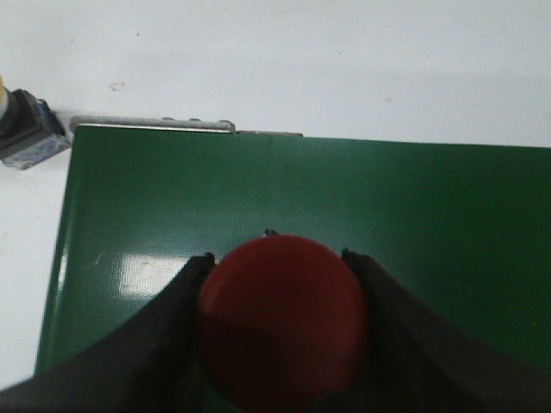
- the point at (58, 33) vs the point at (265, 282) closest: The point at (265, 282).
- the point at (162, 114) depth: 278mm.
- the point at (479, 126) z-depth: 281mm.
